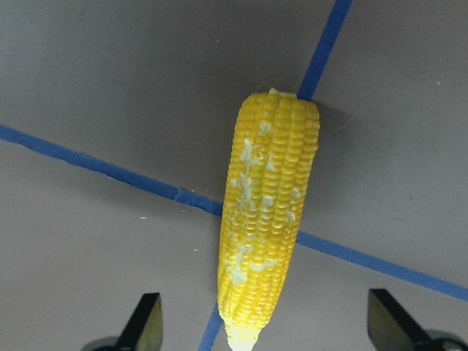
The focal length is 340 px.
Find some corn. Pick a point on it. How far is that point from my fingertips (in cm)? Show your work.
Where the fingertips would meet: pixel (262, 298), depth ≈ 16.0 cm
Corn: pixel (276, 126), depth ≈ 18.1 cm
Ahead = object depth - fingertip depth = 18.1 - 16.0 = 2.1 cm
Right of the fingertips ≈ 0.9 cm
Down from the fingertips ≈ -8.5 cm
Total distance = sqrt(ahead^2 + right^2 + down^2) = sqrt(2.1^2 + 0.9^2 + (-8.5)^2) = 8.8 cm
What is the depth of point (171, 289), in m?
0.257
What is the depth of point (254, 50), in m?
0.217
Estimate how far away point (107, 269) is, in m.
0.254
